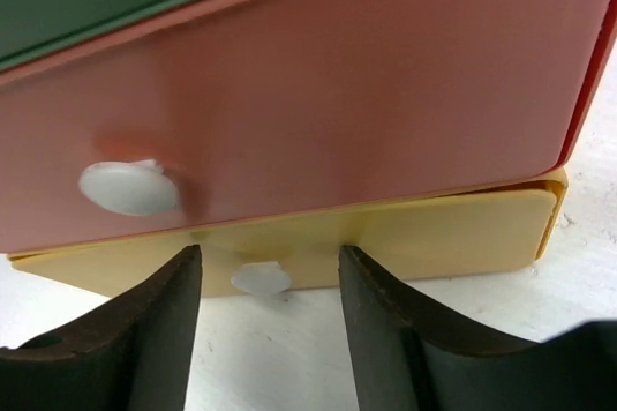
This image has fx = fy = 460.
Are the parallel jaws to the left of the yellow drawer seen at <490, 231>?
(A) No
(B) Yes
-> B
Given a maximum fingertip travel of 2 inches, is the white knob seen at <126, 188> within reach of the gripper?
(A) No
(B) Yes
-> A
